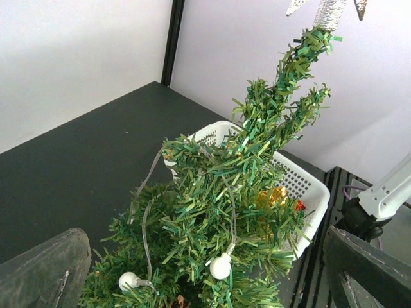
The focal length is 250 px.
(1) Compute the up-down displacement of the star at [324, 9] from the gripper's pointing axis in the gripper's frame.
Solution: 0.083 metres up
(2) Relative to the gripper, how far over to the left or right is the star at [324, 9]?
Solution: 0.059 metres to the right
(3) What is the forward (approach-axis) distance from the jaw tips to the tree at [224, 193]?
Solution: ~0.085 metres
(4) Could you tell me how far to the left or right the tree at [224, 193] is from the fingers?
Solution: 0.011 metres to the right
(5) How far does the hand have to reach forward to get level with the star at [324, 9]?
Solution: ~0.076 metres
